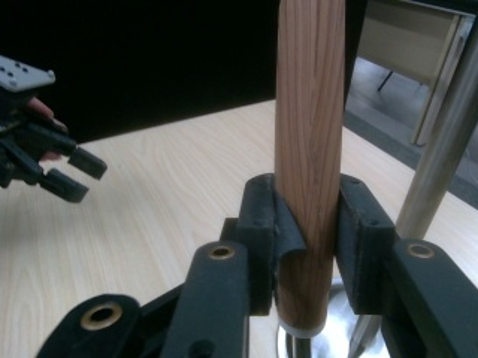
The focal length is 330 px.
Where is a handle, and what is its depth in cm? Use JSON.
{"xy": [309, 134], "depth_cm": 8.5}
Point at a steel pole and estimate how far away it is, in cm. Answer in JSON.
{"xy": [465, 112], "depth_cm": 14.7}
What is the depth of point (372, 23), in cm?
196.9
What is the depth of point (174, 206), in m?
0.426
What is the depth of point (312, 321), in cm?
10.0
